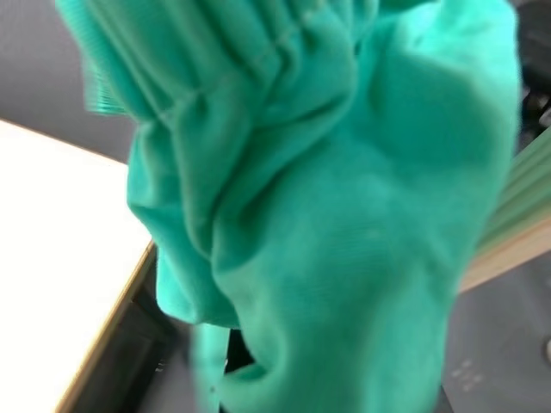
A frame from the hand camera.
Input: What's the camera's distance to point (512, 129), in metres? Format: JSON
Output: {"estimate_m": 0.06}
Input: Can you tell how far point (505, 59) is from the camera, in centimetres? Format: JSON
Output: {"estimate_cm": 6}
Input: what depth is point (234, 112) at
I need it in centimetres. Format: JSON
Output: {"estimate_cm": 6}
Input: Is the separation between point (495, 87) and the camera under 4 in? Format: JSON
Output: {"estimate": true}
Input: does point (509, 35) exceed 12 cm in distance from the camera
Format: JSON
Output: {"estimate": false}
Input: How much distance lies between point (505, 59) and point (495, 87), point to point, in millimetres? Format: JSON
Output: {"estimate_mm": 7}
